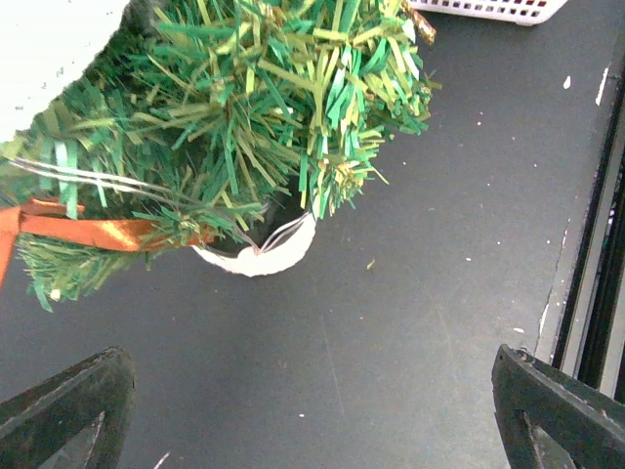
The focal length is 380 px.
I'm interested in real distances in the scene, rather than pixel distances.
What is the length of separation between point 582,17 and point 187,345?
0.482 m

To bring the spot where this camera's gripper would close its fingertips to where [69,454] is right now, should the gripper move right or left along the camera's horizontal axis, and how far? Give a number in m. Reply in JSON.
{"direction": "left", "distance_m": 0.051}

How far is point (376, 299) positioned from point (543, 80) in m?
0.264

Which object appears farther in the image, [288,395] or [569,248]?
[569,248]

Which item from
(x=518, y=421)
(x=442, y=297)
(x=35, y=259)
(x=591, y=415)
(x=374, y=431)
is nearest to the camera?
(x=591, y=415)

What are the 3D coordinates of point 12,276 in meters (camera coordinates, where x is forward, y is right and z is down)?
(0.326, -0.259, 0.033)

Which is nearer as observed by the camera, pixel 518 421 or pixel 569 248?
pixel 518 421

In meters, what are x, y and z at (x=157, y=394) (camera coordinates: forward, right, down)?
(0.283, -0.116, 0.117)

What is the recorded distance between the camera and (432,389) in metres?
0.271

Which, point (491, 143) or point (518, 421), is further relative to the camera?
point (491, 143)

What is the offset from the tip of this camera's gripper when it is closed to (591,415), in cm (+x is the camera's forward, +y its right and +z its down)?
(-3.3, 4.5, -0.4)

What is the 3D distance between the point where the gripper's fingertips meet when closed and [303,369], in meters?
0.198

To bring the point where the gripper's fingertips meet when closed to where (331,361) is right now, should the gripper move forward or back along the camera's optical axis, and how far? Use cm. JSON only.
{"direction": "forward", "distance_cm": 18.7}

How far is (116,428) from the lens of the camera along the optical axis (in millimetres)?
86

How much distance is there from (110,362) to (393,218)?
0.865 feet

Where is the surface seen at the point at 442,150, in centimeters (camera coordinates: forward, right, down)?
(33.8, 11.4, -7.6)

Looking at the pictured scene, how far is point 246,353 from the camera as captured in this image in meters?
0.289

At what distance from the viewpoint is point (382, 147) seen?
0.344m

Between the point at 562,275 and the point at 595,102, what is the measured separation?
17.2cm

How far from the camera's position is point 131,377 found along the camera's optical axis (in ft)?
0.309

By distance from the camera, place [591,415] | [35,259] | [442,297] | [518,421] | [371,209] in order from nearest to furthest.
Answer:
[591,415], [518,421], [35,259], [442,297], [371,209]

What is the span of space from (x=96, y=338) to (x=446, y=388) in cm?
27.0

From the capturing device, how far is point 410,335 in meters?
0.285

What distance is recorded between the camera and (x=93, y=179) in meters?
0.109

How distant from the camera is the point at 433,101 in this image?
0.358 metres

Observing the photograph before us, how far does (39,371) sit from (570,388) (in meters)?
0.354

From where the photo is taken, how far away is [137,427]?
0.276 metres
